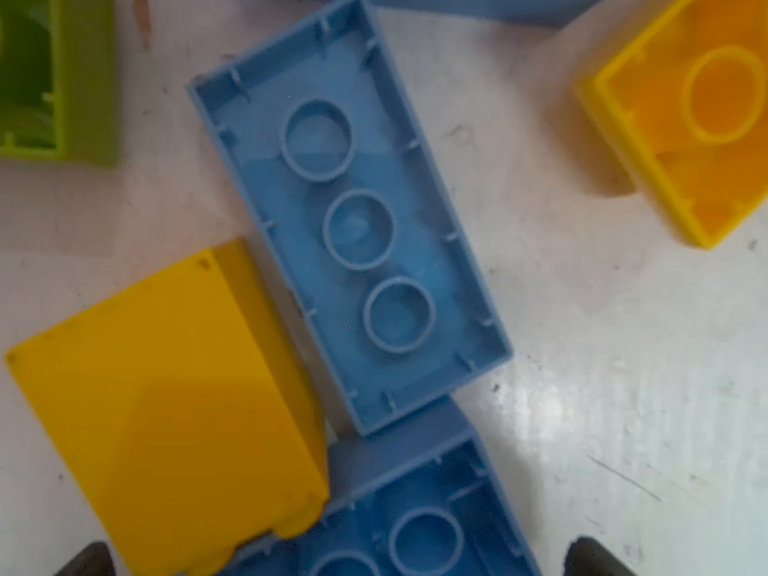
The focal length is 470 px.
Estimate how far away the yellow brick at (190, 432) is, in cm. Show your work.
Actual span: about 3.9 cm
Endpoints: (120, 292), (245, 542)
Span in pixels = sqrt((245 - 120)^2 + (542 - 292)^2) = 280 px
Distance from the camera = focal length * actual span / span in pixels = 470 * 3.9 / 280 = 6.5 cm
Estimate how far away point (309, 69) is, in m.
0.080
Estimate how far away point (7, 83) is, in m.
0.071
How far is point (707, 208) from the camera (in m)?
0.074
